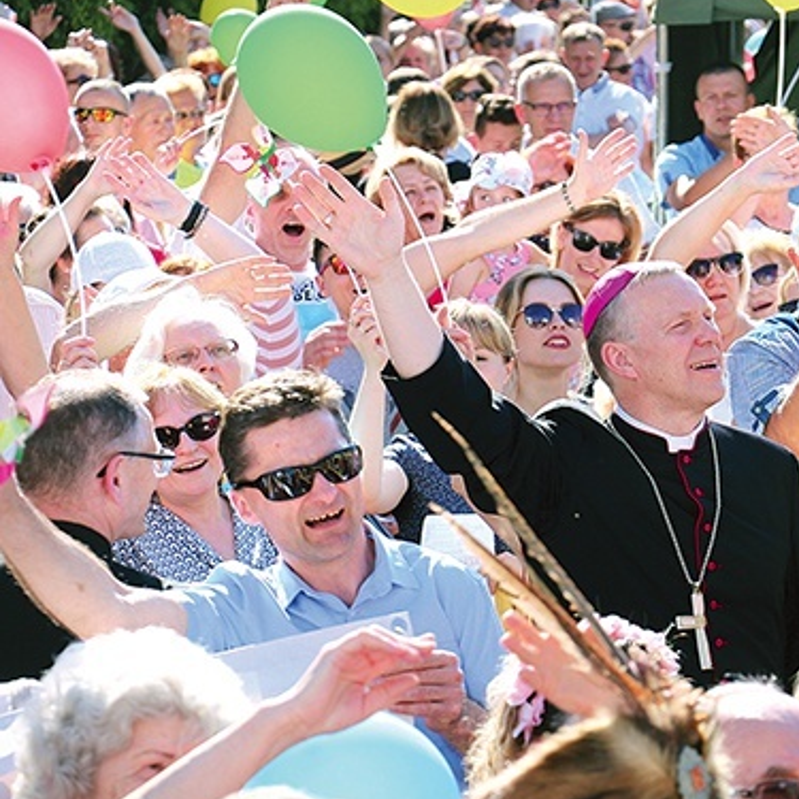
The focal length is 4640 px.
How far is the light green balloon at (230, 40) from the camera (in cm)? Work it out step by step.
Endpoints: (252, 11), (225, 65)
Physical span: about 25.6 cm
Span in the image = sqrt((252 - 225)^2 + (65 - 11)^2) = 60 px
Distance from the camera = focal length * physical span / span in the image = 4640 * 25.6 / 60 = 1979.7 cm
